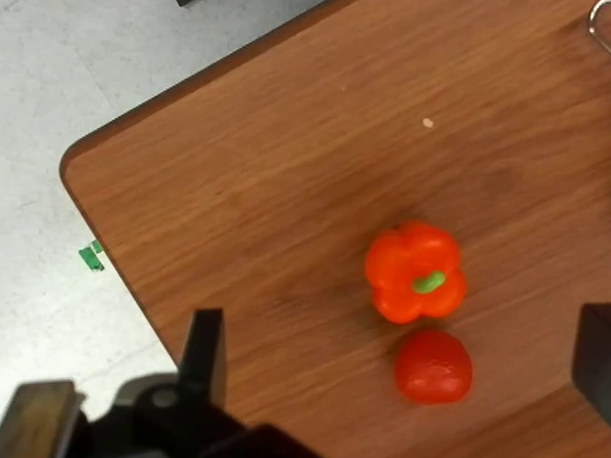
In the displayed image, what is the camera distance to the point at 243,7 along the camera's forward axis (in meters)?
1.023

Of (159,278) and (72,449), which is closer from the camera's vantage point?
(72,449)

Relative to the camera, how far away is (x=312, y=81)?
1.110ft

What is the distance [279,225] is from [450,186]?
0.311 ft

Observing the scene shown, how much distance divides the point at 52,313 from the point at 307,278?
0.889 meters

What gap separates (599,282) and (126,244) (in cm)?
26.5

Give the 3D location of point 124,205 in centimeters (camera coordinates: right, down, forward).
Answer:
(-9.9, -1.3, 35.3)

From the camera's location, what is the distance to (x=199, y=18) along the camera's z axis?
1.023 metres

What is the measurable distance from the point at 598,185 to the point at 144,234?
0.247 m

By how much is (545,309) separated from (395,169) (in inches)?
4.69

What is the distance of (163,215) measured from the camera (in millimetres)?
355

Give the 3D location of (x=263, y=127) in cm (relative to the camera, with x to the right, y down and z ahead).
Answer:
(-2.3, -5.3, 34.4)

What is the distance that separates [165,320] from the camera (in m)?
0.370

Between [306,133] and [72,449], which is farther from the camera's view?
[306,133]

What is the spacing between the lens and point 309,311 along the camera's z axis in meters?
0.371

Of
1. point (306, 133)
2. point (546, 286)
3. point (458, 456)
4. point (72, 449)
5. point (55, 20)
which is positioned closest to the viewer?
point (72, 449)

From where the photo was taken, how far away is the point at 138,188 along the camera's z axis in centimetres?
35.1

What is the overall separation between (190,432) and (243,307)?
0.876 ft

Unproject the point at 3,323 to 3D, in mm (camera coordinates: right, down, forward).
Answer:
(-534, 167, 1126)

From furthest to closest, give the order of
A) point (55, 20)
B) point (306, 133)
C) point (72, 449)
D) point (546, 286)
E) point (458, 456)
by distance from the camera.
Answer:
point (55, 20) > point (458, 456) > point (546, 286) > point (306, 133) > point (72, 449)

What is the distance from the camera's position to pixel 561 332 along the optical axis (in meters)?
0.375

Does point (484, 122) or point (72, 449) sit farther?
point (484, 122)

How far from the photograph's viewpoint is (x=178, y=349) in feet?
1.229
